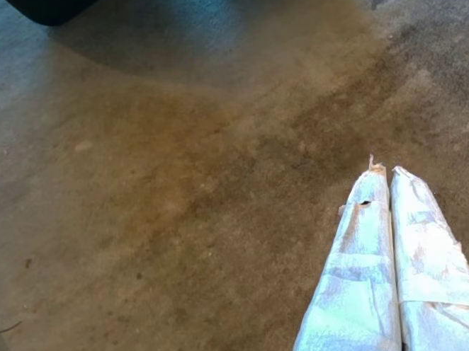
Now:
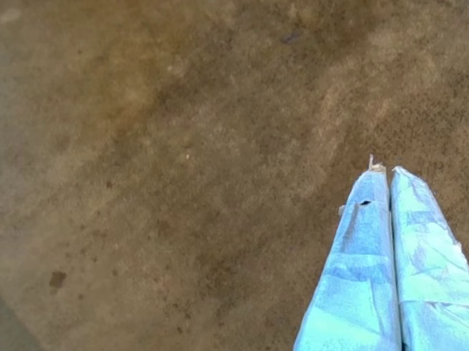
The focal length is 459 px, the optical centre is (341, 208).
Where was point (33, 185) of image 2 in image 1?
[74, 276]
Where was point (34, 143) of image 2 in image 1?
[82, 241]
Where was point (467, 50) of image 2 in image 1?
[437, 176]
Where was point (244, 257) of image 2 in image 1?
[250, 341]
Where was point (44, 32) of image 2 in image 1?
[107, 158]
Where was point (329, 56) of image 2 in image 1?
[329, 178]
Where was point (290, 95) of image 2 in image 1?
[297, 207]
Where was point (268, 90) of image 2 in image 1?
[279, 203]
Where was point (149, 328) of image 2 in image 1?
out of view
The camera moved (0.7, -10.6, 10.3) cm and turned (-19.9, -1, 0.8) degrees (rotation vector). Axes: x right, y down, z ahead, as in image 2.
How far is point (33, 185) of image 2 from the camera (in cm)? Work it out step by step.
Match in image 1: (74, 276)
Lens distortion: small
Corrected for the turn = (74, 276) rotated by (19.9, 1, -0.8) degrees = (82, 119)
Parallax in y = 119 - 185 = -66 px
Pixels from centre = 119 - 208 = -89 px
Depth = (focal length * move down - pixels from centre * move ahead) / parallax = (459 * (-10.6) - (-89) * 10.3) / (-66) = (-4865.4 - (-916.7)) / (-66) = -3948.7 / (-66) = 59.8 cm
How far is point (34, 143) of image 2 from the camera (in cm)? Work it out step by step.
Match in image 1: (82, 241)
Lens distortion: small
Corrected for the turn = (82, 241) rotated by (19.9, 1, -0.8) degrees = (83, 82)
Parallax in y = 82 - 143 = -61 px
Pixels from centre = 82 - 208 = -126 px
Depth = (focal length * move down - pixels from centre * move ahead) / parallax = (459 * (-10.6) - (-126) * 10.3) / (-61) = (-4865.4 - (-1297.8)) / (-61) = -3567.6 / (-61) = 58.5 cm
